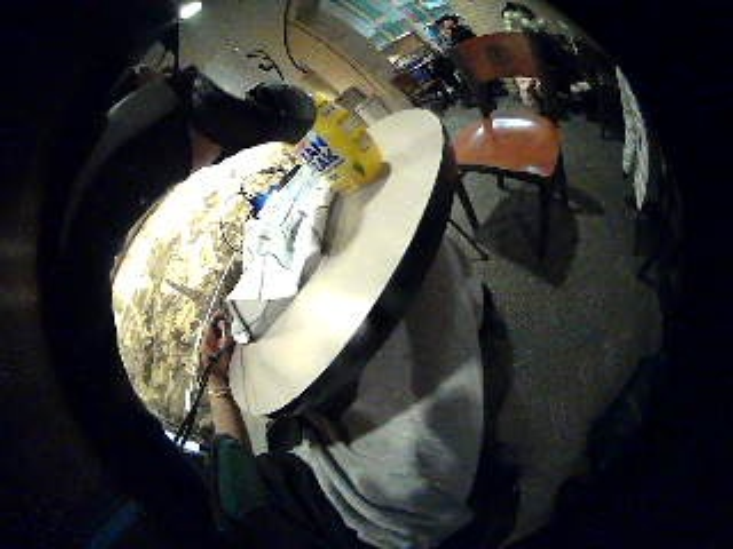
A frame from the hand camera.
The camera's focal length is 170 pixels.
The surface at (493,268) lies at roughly 27.0 inches from the camera.
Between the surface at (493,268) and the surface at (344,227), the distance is 30.7 inches.
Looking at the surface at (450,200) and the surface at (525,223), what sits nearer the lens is the surface at (450,200).
